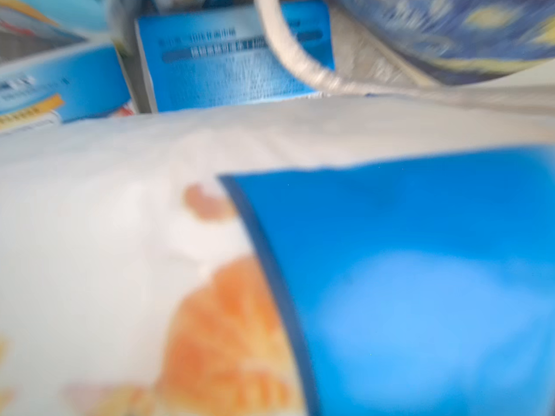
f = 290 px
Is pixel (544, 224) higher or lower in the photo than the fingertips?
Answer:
In the photo, pixel (544, 224) appears higher than the fingertips.
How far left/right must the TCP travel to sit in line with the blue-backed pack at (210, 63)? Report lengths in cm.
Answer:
Maybe 2.4cm to the left.
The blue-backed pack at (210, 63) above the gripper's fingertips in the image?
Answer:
Yes.
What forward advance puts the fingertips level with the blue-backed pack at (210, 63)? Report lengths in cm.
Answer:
The blue-backed pack at (210, 63): 14.4cm.
